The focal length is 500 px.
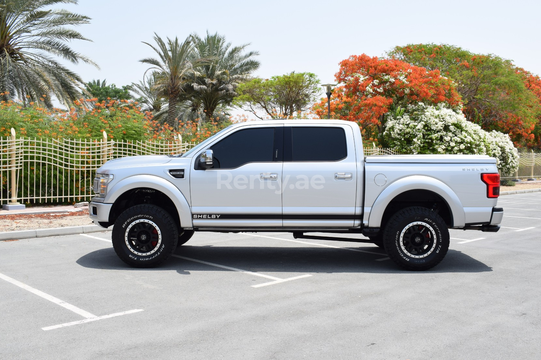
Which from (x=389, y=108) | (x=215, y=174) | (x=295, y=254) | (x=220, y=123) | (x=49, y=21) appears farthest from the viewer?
(x=220, y=123)

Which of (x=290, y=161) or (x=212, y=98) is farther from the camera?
(x=212, y=98)

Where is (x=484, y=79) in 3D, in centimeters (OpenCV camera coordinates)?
(1469, -694, 3429)

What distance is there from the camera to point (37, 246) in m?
9.11

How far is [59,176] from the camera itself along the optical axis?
579 inches

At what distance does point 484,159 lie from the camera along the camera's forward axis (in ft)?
23.5

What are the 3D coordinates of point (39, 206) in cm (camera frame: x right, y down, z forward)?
(-664, 77, 1440)

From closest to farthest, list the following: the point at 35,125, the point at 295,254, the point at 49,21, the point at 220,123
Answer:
the point at 295,254, the point at 35,125, the point at 49,21, the point at 220,123

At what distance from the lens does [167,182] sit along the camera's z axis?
7.25 meters

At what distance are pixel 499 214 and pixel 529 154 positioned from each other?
33385mm

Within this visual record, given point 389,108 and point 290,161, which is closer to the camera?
point 290,161

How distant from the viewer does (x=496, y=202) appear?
7.13m

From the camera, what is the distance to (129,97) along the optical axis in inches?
2833

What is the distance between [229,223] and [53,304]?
2627mm

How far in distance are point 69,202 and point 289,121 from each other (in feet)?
33.1

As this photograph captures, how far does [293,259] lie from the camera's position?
808 cm

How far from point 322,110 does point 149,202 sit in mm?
22846

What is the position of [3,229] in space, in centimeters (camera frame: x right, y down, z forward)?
(-558, 104, 1045)

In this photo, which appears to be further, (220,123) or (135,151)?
(220,123)

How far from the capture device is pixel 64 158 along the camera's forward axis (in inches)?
583

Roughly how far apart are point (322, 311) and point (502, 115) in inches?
1342

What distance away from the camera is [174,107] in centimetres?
3322

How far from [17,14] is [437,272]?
20.1 meters
